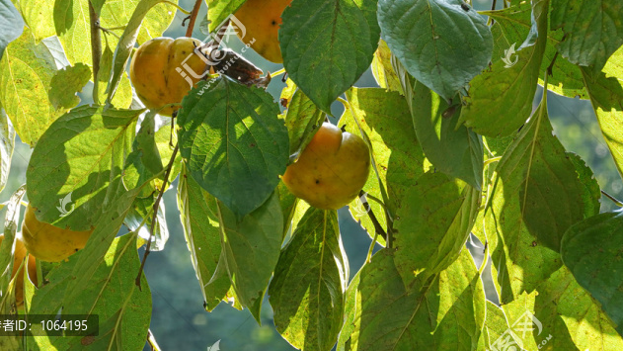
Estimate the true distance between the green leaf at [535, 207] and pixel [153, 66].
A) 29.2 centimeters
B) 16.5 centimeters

A

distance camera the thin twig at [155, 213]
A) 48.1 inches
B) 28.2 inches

B

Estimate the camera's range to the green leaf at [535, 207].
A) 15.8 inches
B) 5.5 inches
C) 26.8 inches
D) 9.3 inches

C

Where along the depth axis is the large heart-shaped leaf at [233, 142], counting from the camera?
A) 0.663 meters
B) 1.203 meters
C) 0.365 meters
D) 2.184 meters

A

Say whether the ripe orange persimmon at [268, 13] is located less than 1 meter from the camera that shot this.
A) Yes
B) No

A

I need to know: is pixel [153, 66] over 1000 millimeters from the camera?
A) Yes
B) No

B

